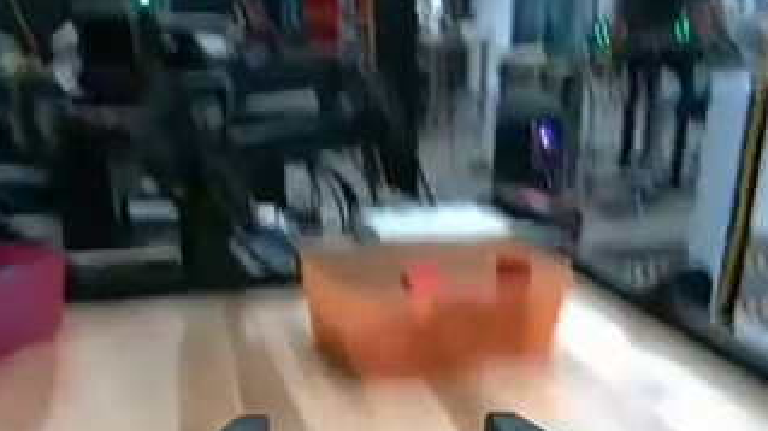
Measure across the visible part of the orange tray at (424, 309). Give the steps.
Real size ~ 19.4 cm
Opposite edges: (310, 313), (561, 303)
Size in the image = sqrt((561 - 310)**2 + (313 - 303)**2) = 251 px
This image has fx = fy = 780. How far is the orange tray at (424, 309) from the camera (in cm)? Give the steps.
Distance from the camera = focal length * real size / size in the image = 780 * 19.4 / 251 = 60.3 cm
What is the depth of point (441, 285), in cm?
62.2
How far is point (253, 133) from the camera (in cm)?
78.2
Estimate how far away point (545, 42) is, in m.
3.997
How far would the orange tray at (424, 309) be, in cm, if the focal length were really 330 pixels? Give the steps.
Distance from the camera = focal length * real size / size in the image = 330 * 19.4 / 251 = 25.5 cm
